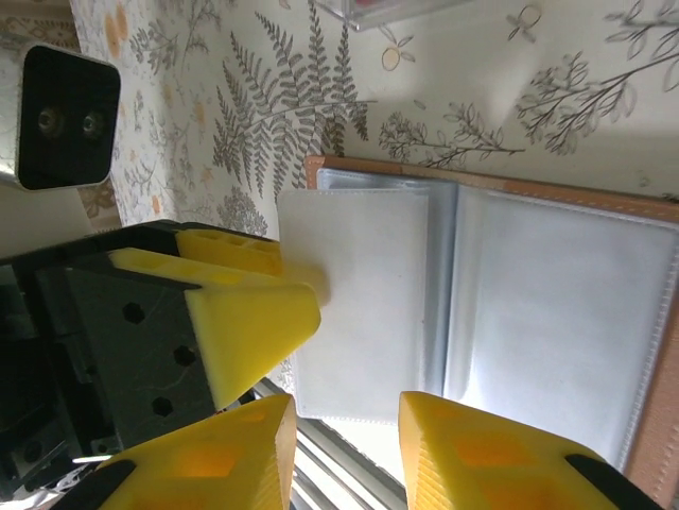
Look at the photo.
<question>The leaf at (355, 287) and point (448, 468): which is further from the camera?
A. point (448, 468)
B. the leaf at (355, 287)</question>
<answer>B.</answer>
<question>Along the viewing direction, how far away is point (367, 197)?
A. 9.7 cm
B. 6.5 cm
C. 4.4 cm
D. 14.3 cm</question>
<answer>D.</answer>
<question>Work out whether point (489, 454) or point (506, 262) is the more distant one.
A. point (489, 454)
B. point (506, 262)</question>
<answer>B.</answer>
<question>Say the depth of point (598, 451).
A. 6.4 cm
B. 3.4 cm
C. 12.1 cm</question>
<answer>C.</answer>
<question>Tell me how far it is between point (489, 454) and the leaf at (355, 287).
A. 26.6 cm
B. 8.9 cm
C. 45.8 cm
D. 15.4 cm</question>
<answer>B.</answer>
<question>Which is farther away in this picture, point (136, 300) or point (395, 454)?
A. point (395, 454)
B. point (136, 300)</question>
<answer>A.</answer>
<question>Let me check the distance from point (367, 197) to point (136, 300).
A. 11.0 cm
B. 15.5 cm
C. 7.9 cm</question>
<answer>C.</answer>
